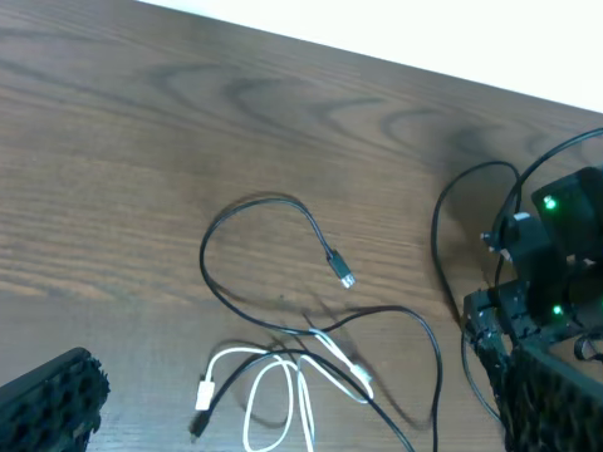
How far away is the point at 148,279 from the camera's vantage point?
41.4 cm

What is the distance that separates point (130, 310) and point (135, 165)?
6.06 inches

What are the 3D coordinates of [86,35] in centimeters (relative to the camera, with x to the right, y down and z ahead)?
(-24.4, -21.5, 45.8)

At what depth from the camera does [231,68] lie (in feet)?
1.64

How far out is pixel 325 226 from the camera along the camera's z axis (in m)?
0.48

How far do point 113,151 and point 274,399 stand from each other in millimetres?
312

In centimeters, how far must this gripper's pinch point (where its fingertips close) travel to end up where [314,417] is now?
37.1

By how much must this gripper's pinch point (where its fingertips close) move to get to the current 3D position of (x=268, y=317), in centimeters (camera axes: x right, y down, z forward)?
(-3.5, 6.4, 34.3)

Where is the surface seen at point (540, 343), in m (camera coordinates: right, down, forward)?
(0.226, 0.111, 0.381)

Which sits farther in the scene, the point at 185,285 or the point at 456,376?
the point at 456,376

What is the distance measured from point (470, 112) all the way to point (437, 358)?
353 mm

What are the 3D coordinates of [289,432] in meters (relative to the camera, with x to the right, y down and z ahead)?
(-0.012, 0.211, 0.415)

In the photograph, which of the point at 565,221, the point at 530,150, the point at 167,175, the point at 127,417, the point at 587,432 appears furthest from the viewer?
the point at 530,150

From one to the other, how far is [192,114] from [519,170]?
0.46m

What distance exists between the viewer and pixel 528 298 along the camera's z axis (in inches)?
15.02

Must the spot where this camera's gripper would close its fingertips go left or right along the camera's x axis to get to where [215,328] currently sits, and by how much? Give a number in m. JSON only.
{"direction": "left", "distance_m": 0.088}

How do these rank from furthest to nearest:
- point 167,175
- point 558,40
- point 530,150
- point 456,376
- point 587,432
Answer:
point 530,150
point 558,40
point 456,376
point 167,175
point 587,432

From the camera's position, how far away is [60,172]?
41.5cm

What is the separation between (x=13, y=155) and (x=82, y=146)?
6.3 centimetres

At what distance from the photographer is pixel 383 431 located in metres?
0.44

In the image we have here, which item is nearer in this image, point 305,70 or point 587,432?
point 587,432

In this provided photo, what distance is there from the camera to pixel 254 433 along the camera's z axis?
40.6 cm

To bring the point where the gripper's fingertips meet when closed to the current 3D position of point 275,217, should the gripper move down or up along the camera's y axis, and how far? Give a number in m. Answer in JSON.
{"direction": "up", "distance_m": 0.043}

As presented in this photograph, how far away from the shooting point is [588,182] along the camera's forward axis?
0.970ft

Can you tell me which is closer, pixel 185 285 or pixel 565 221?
pixel 565 221

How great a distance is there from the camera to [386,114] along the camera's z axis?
1.801ft

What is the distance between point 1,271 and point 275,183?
0.28m
